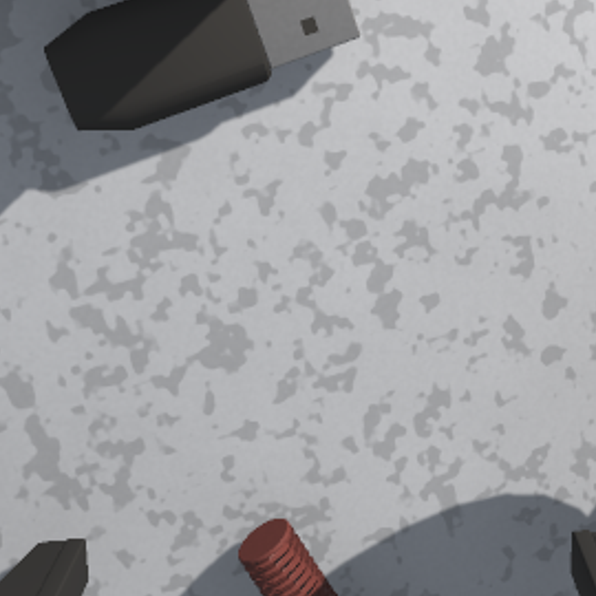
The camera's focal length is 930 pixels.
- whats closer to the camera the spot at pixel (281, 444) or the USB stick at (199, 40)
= USB stick at (199, 40)
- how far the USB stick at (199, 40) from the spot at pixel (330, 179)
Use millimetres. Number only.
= 26
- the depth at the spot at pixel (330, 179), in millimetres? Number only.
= 122
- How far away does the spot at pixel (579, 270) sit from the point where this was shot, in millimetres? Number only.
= 130
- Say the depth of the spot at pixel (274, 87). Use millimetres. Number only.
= 117
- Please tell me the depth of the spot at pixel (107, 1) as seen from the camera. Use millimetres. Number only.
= 112
